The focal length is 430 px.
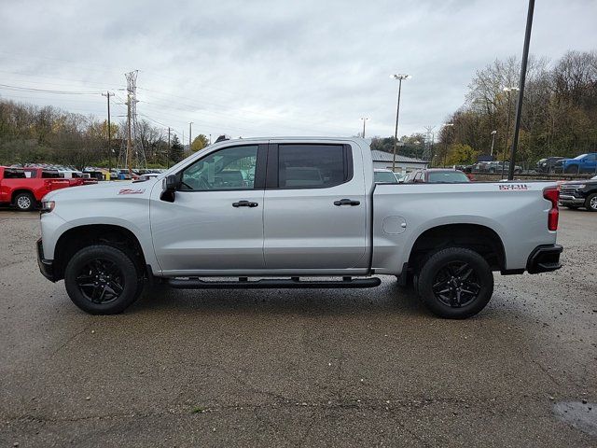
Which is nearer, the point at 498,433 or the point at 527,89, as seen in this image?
the point at 498,433

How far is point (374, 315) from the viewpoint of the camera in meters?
4.86

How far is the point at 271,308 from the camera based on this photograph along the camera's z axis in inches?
199

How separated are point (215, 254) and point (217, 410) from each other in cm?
190

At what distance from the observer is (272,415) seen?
288cm

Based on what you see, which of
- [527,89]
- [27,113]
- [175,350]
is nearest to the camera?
[175,350]

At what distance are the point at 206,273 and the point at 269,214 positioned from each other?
98 cm

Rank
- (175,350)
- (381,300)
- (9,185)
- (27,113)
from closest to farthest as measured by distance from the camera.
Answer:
(175,350) → (381,300) → (9,185) → (27,113)

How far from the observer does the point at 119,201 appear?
14.9ft

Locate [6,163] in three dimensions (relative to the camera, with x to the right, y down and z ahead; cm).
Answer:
(-3887, -800, 5725)

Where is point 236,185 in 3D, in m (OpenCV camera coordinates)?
(-0.66, -0.41, 4.61)

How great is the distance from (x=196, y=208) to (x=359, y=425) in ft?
8.78

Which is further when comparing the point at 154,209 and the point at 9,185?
the point at 9,185

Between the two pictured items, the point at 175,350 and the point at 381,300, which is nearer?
the point at 175,350

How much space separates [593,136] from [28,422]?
2452 inches

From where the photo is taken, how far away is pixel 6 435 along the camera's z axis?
264 cm

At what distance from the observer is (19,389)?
3172 millimetres

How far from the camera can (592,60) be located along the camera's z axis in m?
61.8

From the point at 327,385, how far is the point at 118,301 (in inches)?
103

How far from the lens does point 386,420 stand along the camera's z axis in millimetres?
2824

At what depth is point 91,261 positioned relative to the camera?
463cm

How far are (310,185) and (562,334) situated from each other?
9.76 feet

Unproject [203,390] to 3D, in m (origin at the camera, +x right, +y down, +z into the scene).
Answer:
(-0.70, 1.23, 3.19)
